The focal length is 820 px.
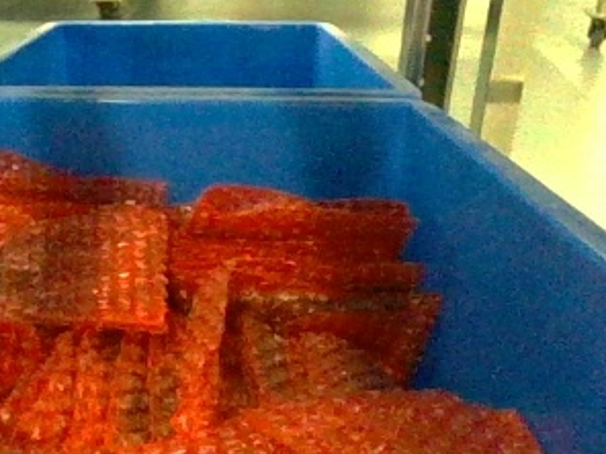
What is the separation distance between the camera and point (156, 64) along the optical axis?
101.1cm

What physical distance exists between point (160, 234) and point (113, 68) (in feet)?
1.925

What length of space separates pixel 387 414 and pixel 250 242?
19.8cm

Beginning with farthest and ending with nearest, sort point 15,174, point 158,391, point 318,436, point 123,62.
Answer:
point 123,62
point 15,174
point 158,391
point 318,436

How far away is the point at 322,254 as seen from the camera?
496 mm

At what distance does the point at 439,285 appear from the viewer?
484mm

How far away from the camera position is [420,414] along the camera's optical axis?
31.4cm

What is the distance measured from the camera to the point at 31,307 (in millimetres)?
403

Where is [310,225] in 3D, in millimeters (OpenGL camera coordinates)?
(3, 0, -498)

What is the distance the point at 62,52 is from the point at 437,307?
63.4 cm

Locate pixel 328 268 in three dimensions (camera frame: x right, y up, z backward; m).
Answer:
(0.014, -0.025, -0.483)

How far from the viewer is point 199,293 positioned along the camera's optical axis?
1.431ft

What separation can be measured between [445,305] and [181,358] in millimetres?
165

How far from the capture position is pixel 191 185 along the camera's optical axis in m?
0.584

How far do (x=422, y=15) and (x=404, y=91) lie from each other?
10.17 inches

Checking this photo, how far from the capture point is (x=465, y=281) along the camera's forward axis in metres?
0.444

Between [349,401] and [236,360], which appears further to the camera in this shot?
[236,360]

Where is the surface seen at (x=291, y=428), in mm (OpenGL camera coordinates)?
(-5, -75, -304)

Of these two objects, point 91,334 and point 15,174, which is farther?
point 15,174

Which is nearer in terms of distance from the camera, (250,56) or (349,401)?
(349,401)

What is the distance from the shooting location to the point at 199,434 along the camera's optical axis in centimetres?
31.3

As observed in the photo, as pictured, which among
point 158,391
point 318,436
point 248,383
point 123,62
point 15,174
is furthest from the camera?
point 123,62

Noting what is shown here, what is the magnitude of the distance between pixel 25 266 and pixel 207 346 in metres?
0.130
